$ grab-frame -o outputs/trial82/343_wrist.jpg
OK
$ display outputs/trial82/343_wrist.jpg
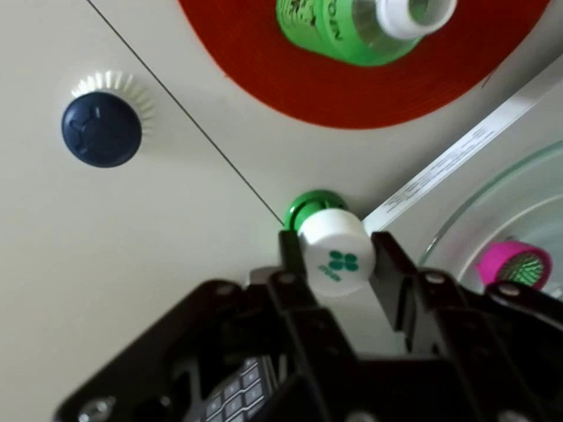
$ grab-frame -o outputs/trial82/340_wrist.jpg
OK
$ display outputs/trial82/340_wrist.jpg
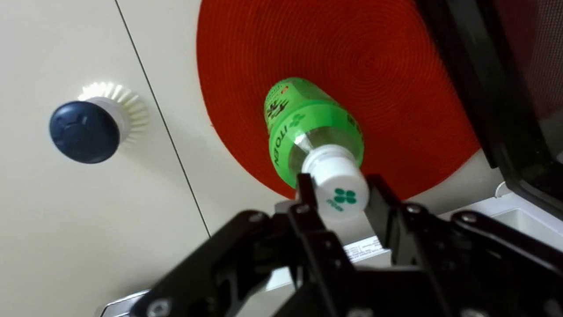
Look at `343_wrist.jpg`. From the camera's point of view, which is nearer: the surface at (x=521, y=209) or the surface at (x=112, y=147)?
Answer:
The surface at (x=112, y=147).
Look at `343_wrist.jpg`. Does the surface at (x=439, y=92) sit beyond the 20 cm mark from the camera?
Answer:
Yes.
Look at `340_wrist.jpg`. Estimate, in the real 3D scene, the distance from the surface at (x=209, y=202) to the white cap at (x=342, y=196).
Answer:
Approx. 26.9 cm.
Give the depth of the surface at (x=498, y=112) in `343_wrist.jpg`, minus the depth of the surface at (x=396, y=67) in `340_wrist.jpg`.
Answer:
6.0 cm.
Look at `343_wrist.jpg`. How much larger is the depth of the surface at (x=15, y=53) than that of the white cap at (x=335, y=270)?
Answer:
Approx. 18.5 cm.
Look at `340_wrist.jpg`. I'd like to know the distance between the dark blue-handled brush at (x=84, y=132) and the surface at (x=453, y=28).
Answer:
Approx. 34.5 cm.
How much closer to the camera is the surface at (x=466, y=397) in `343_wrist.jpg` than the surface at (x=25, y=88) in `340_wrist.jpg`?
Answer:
25.6 cm.
